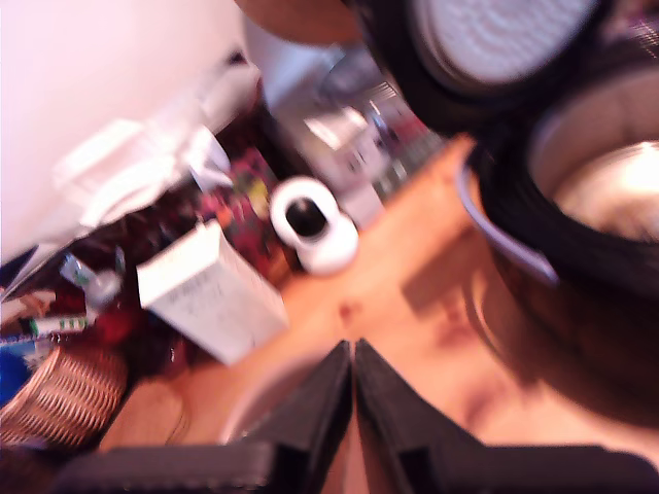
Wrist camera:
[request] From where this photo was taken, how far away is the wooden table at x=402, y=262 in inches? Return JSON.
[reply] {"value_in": 21.5}
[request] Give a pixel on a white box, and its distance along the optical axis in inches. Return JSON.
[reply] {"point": [211, 292], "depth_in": 18.1}
